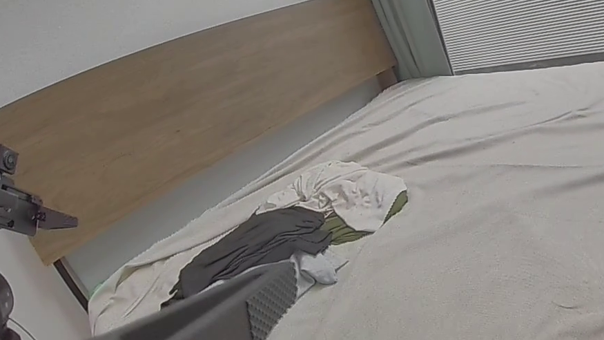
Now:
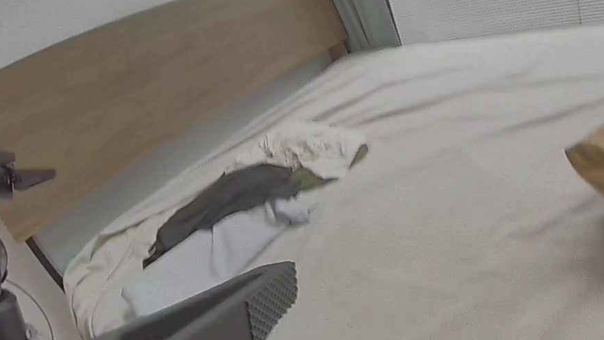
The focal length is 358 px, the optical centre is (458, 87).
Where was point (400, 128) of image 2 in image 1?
[443, 175]
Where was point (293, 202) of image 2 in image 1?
[321, 259]
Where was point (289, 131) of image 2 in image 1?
[325, 172]
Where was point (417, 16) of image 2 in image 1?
[469, 42]
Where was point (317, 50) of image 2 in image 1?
[365, 76]
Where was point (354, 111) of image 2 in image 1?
[397, 150]
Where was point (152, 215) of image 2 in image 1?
[179, 250]
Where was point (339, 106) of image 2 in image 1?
[382, 142]
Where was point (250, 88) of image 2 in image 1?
[292, 118]
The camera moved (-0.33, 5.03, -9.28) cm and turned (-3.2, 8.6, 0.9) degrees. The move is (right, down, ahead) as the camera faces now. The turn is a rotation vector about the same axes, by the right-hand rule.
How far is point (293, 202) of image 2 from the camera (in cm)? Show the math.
Same point in image 1: (321, 259)
Lens distortion: too large to triangulate
Depth ~ 62.0 cm
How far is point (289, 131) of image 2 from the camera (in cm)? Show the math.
Same point in image 1: (325, 172)
Lens distortion: too large to triangulate
Depth ~ 82.3 cm
